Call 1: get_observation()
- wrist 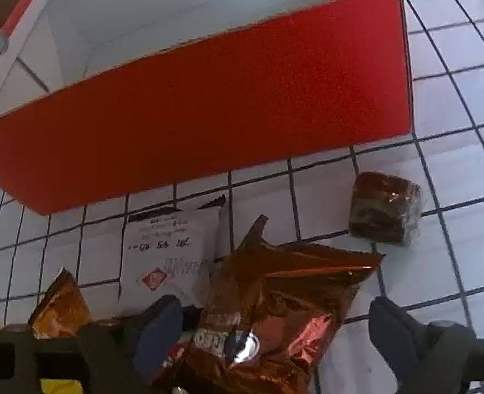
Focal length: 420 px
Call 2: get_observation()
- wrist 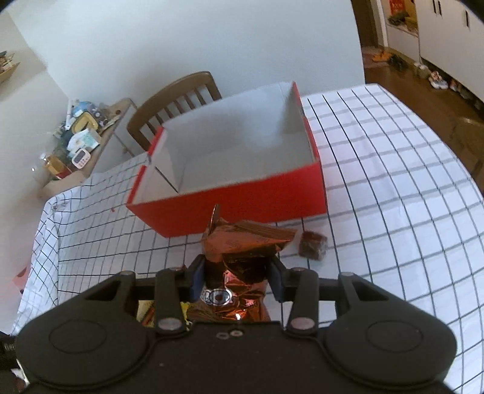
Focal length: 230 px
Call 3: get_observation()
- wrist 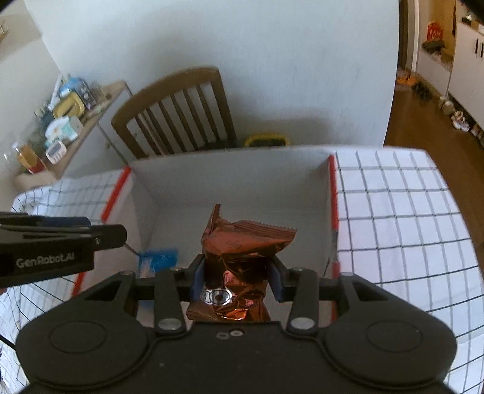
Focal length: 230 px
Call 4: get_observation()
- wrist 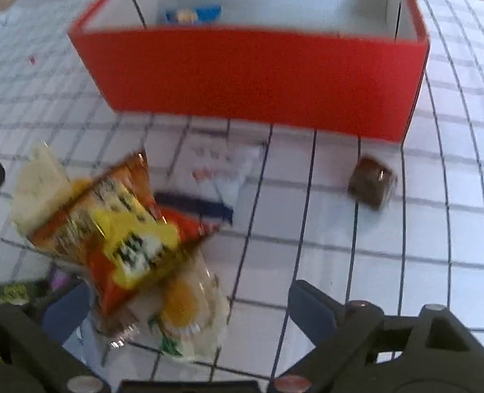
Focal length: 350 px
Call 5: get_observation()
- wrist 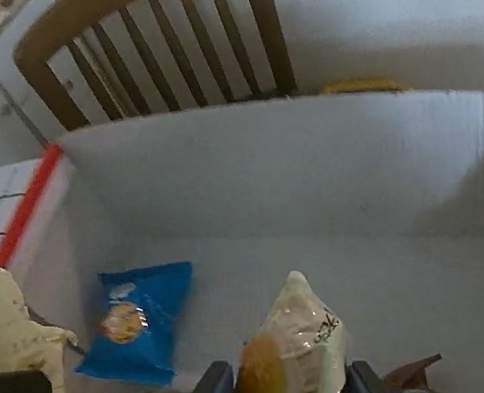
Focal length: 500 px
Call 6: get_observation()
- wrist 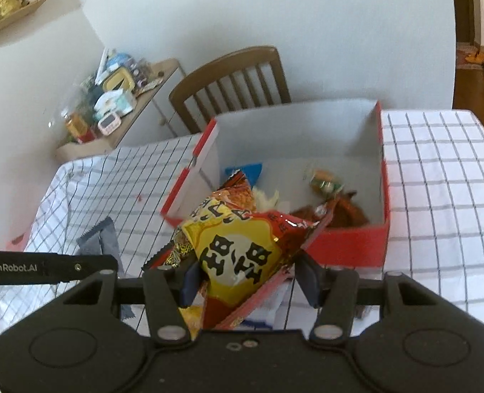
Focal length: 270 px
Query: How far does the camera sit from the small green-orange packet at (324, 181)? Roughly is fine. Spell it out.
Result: thirty-seven centimetres
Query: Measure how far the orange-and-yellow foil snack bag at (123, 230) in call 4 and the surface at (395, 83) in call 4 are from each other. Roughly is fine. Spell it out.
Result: twenty centimetres
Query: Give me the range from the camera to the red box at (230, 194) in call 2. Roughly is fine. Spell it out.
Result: twenty-seven centimetres
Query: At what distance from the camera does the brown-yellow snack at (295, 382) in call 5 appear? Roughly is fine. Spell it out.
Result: thirteen centimetres
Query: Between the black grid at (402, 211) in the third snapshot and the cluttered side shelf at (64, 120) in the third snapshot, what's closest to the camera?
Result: the black grid
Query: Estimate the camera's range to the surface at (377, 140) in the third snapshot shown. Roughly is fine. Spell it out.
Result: one hundred eight centimetres
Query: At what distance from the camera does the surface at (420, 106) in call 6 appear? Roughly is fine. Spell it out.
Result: one hundred four centimetres
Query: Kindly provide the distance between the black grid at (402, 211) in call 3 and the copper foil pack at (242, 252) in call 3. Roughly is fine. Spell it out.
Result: twenty-eight centimetres
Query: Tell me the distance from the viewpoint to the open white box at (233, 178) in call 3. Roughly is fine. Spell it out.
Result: twenty-nine centimetres
